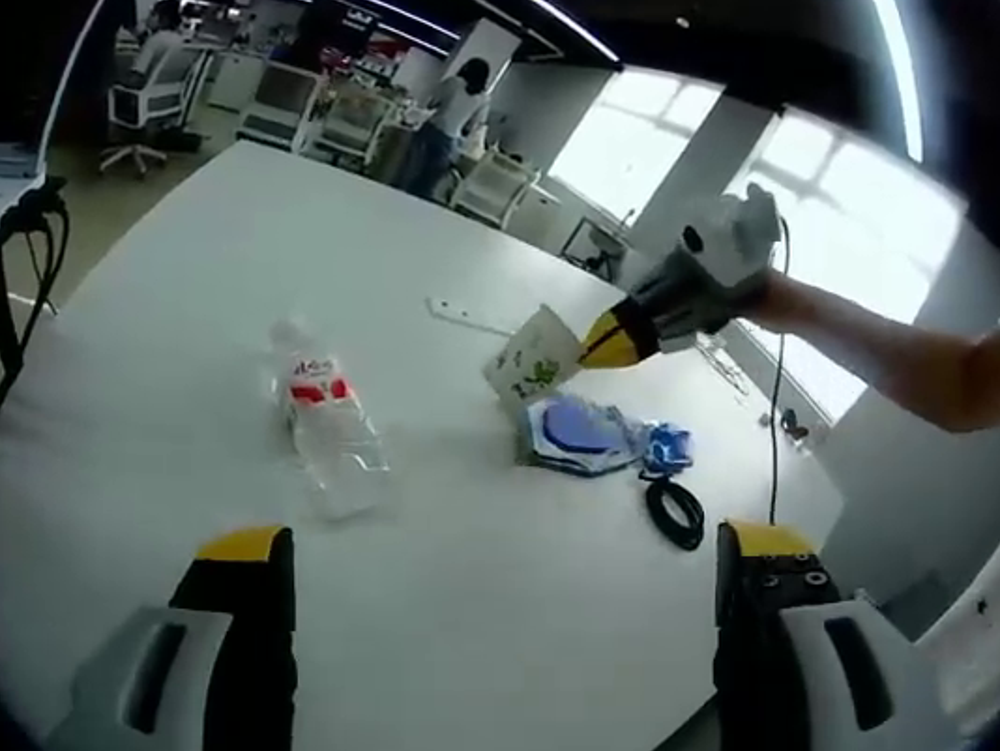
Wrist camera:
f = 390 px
1. Scanning the image from right to left, is the bottle at 338,444 passed before the paper cup?
A. no B. yes
A.
2. To carry the bottle at 338,444 over to the paper cup, should the arm head toward the right side of the frame?
A. yes B. no
A.
